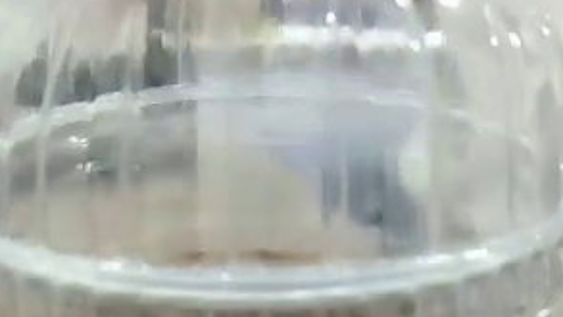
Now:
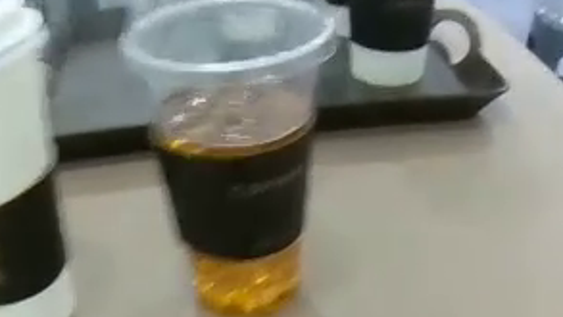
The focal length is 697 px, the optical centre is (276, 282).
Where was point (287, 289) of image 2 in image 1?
out of view
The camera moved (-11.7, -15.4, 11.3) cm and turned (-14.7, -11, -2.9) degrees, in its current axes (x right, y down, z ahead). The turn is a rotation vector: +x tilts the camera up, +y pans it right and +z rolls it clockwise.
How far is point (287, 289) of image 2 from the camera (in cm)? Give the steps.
Same point in image 1: out of view, so can't triangulate
Depth by eye ≈ 36.2 cm
